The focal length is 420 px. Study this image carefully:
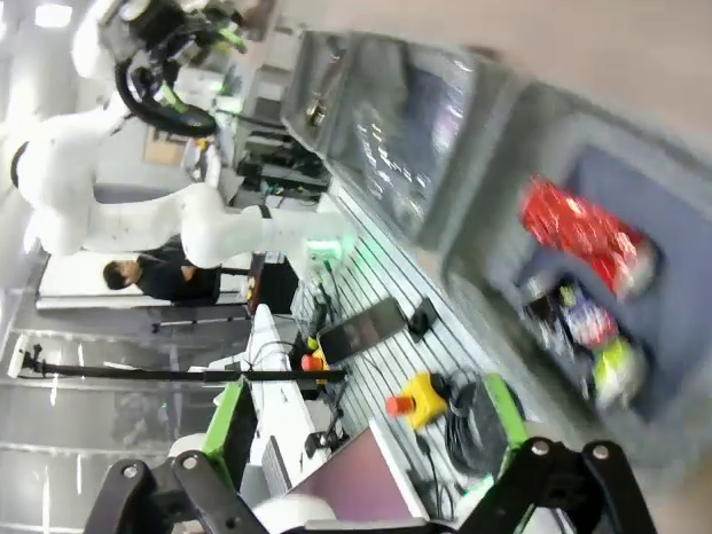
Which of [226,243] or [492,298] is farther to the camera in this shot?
[226,243]

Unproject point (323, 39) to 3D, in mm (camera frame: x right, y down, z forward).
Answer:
(-70, -505, 825)

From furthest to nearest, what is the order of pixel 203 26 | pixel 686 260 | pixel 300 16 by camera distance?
pixel 300 16 > pixel 203 26 > pixel 686 260

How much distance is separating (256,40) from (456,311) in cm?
231.3

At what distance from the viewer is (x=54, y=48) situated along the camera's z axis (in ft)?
9.485

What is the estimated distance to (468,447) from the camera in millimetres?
599

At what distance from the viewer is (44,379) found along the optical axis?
2.510m

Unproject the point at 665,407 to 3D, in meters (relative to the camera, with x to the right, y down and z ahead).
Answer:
(0.249, 0.111, 0.253)

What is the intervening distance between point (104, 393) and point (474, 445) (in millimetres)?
3104

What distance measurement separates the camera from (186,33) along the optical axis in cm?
41.2

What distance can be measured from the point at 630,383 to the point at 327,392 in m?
0.860

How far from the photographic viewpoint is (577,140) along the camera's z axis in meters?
0.342

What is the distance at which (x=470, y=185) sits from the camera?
0.368 meters

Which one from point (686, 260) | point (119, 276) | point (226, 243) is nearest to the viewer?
point (686, 260)

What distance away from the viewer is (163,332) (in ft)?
11.603

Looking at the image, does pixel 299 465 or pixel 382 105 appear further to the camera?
pixel 299 465

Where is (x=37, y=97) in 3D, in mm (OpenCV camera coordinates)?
(-3009, -1627, 2861)

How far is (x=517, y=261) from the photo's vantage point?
406 millimetres

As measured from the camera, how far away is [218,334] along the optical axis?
3.828 meters

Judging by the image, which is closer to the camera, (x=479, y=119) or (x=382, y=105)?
(x=479, y=119)

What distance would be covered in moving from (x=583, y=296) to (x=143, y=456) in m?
3.061

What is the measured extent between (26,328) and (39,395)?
0.752m

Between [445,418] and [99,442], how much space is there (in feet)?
9.184
